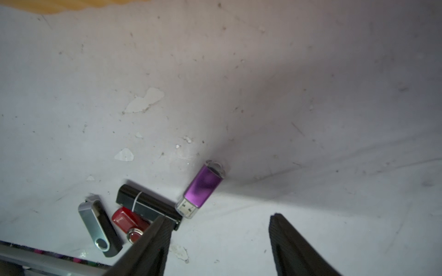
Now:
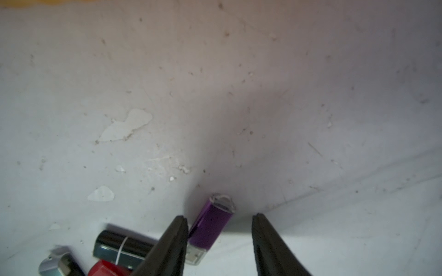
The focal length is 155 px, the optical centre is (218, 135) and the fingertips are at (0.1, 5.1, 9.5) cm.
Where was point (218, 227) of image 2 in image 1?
[209, 187]
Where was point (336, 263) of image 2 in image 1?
[319, 237]
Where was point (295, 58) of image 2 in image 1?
[280, 48]
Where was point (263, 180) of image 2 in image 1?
[251, 153]
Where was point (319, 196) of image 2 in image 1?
[302, 172]
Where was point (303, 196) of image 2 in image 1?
[287, 170]
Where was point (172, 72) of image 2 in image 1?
[181, 59]
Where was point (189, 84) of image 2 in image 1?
[193, 69]
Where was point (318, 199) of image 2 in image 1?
[300, 175]
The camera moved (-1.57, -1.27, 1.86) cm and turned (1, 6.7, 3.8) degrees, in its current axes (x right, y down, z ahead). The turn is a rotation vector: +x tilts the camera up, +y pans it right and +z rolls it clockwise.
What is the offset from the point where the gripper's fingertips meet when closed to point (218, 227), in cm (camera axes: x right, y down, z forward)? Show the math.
Same point in image 1: (209, 187)
Lens distortion: small
Without the rotation = (209, 187) rotated by (-1, -6.7, -3.8) degrees = (194, 192)
Disparity in y = 192 − 227 = -35 px
Pixels from centre = 192 − 135 = 57 px
Depth = (focal length × move down − pixels from centre × move ahead) / disparity = (155 × (-1.27) − 57 × 1.86) / (-35) = (-196.85 − 106.02) / (-35) = -302.87 / (-35) = 8.7 cm
Right of the camera ≈ 0.0 cm
Down from the camera ≈ 4.8 cm
From the fingertips = (right, down, depth) − fingertips = (0.0, 4.8, 8.7) − (0.1, 5.1, 9.5) = (-0.1, -0.3, -0.8) cm
Is that point where the fingertips would close? yes
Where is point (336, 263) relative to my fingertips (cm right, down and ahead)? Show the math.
Same point in image 1: (319, 237)
Lens distortion: small
Without the rotation = (319, 237) rotated by (-1, -6.7, -3.8) degrees = (302, 228)
Disparity in y = 228 − 263 = -35 px
Pixels from centre = 228 − 135 = 93 px
Depth = (focal length × move down − pixels from centre × move ahead) / disparity = (155 × (-1.27) − 93 × 1.86) / (-35) = (-196.85 − 172.98) / (-35) = -369.83 / (-35) = 10.6 cm
Right of the camera ≈ 8.1 cm
Down from the camera ≈ 8.2 cm
From the fingertips = (right, down, depth) − fingertips = (8.1, 8.2, 10.6) − (0.1, 5.1, 9.5) = (8.0, 3.1, 1.1) cm
Is that point where the fingertips would close? no
